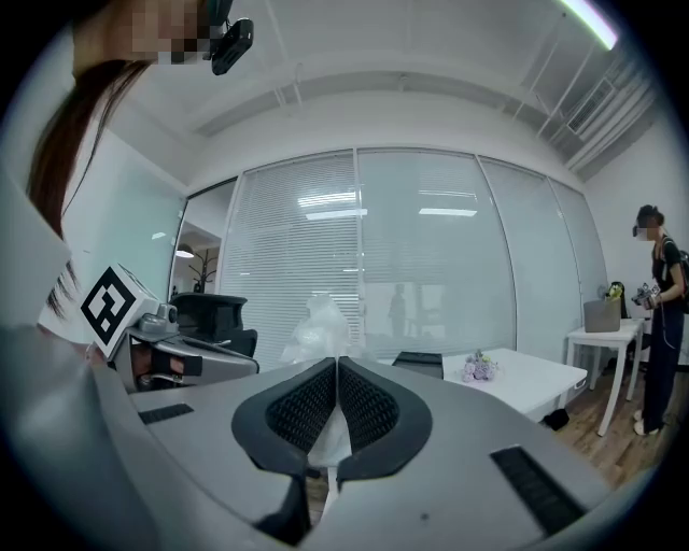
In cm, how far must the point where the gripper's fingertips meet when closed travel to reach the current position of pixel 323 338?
1.2

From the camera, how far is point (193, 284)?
4.887 feet

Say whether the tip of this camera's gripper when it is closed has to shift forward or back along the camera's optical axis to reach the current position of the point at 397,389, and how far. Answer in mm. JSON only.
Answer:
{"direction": "back", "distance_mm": 35}

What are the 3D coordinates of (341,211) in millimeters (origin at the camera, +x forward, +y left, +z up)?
(1046, 14, 433)

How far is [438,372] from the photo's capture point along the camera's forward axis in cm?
51.1

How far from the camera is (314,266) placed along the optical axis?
1.002m

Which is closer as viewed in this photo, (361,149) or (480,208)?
(480,208)

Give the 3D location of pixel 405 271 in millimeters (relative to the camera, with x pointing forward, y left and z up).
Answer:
(921, -361, 25)

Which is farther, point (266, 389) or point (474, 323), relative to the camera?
point (474, 323)

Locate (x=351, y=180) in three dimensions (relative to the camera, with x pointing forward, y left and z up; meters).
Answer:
(1.083, -0.056, 0.698)

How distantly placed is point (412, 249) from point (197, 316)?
3.534 feet

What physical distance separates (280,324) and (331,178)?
3.584 feet

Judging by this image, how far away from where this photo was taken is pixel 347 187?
107.5cm

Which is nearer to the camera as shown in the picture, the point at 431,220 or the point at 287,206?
the point at 431,220

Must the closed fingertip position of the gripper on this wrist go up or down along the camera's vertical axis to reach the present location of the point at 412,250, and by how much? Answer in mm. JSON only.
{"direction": "up", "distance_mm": 210}

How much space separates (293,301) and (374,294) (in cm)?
49.4

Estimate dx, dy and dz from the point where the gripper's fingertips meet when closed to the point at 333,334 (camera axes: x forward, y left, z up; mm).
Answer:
(9, 1, 10)

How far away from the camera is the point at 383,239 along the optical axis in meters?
0.971

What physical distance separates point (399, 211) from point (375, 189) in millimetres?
235

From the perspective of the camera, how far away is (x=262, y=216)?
3.694ft

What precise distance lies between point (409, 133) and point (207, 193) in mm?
2093

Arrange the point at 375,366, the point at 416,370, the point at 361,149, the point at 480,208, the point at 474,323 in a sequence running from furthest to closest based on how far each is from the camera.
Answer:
1. the point at 361,149
2. the point at 480,208
3. the point at 474,323
4. the point at 416,370
5. the point at 375,366

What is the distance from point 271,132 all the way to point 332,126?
652 millimetres

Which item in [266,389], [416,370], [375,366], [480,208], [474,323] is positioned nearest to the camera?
[266,389]

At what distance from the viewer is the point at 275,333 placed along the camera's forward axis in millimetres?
956

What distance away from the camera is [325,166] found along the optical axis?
1140mm

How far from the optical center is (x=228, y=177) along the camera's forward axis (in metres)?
1.247
